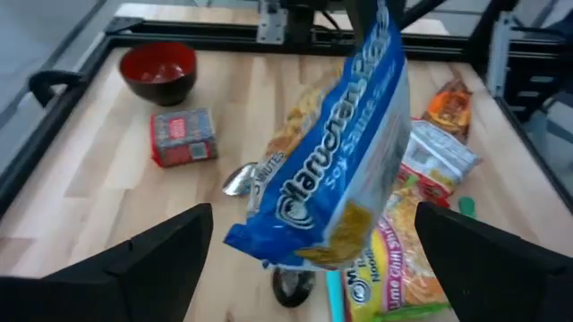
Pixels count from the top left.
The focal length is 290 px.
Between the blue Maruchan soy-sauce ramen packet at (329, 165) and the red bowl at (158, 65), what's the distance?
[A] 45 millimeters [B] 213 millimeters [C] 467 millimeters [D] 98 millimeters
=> [C] 467 millimeters
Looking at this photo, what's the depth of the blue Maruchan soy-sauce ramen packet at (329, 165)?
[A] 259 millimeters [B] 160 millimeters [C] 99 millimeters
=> [C] 99 millimeters
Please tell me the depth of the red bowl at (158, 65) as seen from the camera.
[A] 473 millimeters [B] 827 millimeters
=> [A] 473 millimeters
